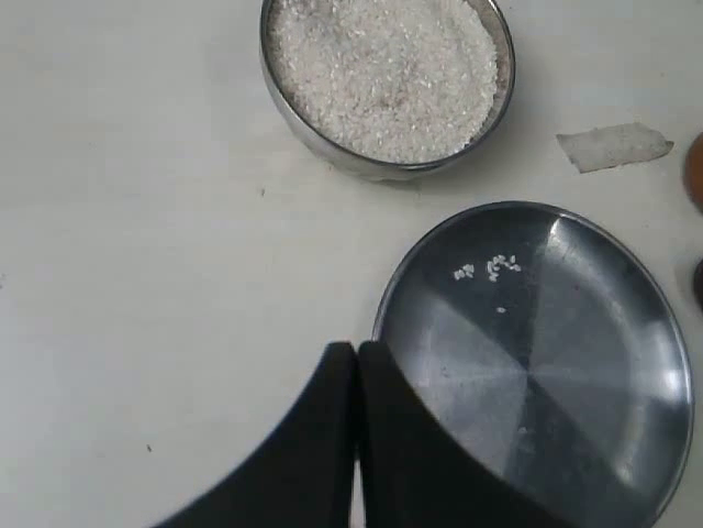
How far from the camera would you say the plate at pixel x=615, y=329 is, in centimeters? About 33.9 centimeters
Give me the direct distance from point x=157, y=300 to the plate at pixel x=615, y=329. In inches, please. About 10.7 inches
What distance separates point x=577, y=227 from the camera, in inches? About 13.4 inches
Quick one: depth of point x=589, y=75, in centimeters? About 39.0 centimeters
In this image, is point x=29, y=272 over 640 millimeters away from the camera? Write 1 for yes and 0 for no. 0
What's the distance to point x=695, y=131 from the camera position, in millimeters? About 399 millimeters
